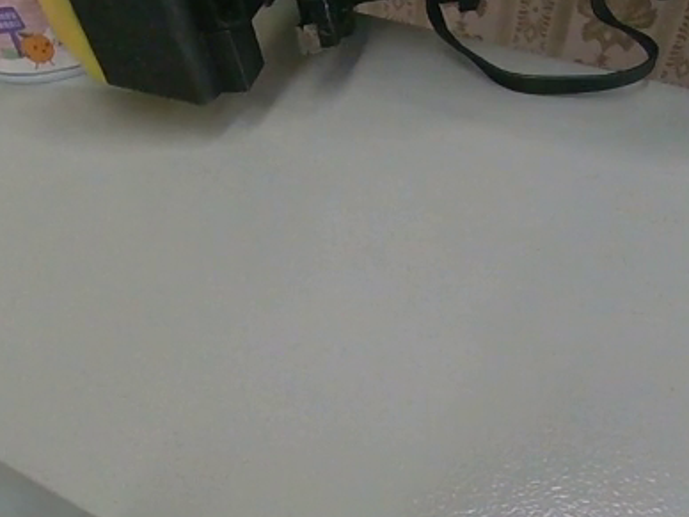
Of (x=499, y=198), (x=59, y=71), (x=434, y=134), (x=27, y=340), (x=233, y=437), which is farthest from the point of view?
(x=59, y=71)

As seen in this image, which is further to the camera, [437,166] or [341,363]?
[437,166]

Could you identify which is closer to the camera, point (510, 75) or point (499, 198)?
point (499, 198)

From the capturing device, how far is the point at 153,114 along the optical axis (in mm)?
240

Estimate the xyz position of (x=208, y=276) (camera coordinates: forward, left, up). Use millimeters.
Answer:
(190, 38, -5)

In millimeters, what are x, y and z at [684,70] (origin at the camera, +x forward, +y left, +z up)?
(640, -303, 167)

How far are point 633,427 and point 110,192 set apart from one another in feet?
0.53

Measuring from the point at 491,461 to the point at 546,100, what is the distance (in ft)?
0.44

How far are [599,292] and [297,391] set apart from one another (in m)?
0.08

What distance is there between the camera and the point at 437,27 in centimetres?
25.4

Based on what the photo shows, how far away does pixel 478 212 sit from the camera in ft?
0.67

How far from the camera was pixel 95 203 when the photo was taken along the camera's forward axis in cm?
21.1

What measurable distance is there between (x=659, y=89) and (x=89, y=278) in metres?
0.19

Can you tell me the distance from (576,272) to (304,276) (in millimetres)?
73

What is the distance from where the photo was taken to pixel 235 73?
0.723ft

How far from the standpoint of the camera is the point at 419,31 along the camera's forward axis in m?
0.27

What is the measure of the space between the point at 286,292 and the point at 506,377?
6.1 centimetres

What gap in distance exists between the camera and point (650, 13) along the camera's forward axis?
62.2cm

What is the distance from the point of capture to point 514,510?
14.3cm

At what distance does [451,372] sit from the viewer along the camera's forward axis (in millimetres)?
167

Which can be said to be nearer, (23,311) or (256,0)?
(23,311)

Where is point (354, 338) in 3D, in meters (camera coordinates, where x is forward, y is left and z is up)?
(0.174, -0.002, -0.020)

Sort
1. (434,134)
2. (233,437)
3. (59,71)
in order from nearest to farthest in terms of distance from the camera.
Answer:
(233,437)
(434,134)
(59,71)
